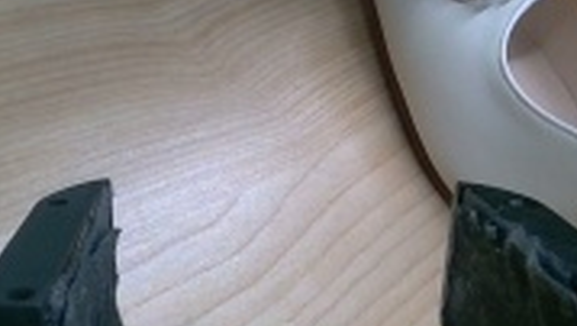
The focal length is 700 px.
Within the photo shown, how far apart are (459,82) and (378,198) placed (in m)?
0.041

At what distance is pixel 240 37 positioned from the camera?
220 millimetres

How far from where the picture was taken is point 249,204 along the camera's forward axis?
0.191m

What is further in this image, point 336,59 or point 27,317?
point 336,59

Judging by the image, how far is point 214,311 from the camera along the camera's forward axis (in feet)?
0.560

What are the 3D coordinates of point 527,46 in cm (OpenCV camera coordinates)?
(8.5, -4.1, 26.7)

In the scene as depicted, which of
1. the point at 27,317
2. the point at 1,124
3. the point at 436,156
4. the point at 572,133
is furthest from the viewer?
the point at 436,156

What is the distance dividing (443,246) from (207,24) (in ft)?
0.323

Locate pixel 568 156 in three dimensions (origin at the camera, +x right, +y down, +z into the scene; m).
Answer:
(0.075, -0.001, 0.199)

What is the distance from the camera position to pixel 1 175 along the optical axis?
6.32 inches

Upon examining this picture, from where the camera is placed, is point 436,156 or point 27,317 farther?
point 436,156

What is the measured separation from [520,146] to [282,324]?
3.34 inches

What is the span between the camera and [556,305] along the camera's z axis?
3.12 inches

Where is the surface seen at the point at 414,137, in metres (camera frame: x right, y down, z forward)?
(0.040, -0.008, 0.236)

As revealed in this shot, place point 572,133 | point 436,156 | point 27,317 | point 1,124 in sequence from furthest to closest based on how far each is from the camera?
point 436,156
point 572,133
point 1,124
point 27,317

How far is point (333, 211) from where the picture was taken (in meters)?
0.204

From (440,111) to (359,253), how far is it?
5.0 cm

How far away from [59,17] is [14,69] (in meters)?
0.023

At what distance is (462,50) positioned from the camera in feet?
0.701

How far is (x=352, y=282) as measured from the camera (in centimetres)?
19.6

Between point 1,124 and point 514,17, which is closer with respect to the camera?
point 1,124

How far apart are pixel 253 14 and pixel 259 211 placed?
0.229ft

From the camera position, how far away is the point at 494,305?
9.3 centimetres
